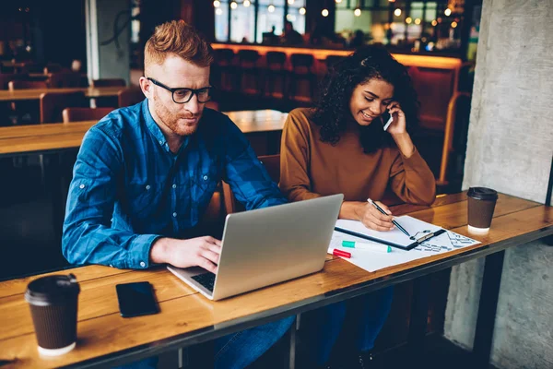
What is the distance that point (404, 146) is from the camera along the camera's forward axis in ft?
7.14

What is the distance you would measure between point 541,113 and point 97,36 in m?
7.40

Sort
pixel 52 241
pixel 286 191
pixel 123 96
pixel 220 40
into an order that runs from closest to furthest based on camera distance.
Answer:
pixel 286 191
pixel 52 241
pixel 123 96
pixel 220 40

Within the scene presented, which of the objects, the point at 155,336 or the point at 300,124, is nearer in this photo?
the point at 155,336

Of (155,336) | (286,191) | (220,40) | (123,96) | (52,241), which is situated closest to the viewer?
(155,336)

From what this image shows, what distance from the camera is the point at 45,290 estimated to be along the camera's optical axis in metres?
0.98

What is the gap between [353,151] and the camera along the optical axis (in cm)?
223

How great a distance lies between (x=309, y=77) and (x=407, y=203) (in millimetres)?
8286

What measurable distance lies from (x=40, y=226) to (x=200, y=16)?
9560 mm

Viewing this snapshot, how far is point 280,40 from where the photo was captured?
38.4 ft

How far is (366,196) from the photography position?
2.29m

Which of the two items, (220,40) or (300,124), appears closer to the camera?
(300,124)

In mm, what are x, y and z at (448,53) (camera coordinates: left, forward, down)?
(-2517, 7879, -1923)

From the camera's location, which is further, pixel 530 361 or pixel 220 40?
pixel 220 40

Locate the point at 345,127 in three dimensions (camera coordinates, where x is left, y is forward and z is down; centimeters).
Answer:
(-28, 222, -23)

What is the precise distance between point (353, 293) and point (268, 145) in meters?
3.03

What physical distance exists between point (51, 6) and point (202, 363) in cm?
1390

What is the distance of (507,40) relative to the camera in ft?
7.49

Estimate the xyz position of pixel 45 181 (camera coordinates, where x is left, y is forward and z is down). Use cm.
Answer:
(217, 505, -3)

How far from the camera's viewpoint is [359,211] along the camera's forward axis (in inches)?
73.2

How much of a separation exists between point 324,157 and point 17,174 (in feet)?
13.8

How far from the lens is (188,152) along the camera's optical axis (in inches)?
68.4

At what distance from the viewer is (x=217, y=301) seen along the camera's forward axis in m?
1.24
